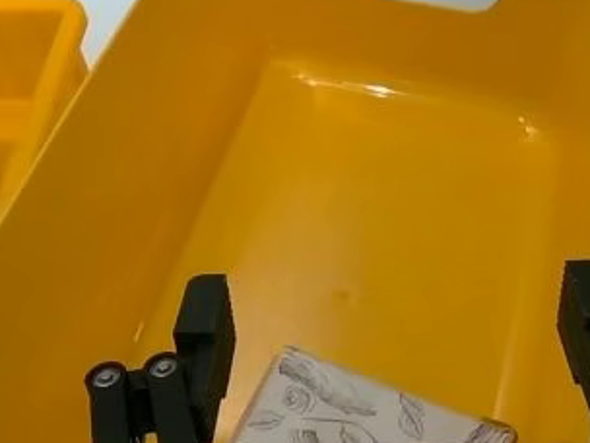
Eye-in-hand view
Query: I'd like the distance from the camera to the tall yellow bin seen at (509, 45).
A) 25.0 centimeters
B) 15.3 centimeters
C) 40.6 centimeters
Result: C
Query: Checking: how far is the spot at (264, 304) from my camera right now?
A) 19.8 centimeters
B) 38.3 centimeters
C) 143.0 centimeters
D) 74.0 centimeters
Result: B
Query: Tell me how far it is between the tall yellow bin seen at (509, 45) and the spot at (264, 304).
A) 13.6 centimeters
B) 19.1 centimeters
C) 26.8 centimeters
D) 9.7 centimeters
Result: B
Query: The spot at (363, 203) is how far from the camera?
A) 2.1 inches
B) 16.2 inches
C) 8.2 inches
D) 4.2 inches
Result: B
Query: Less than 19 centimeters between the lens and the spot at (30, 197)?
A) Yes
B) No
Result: B
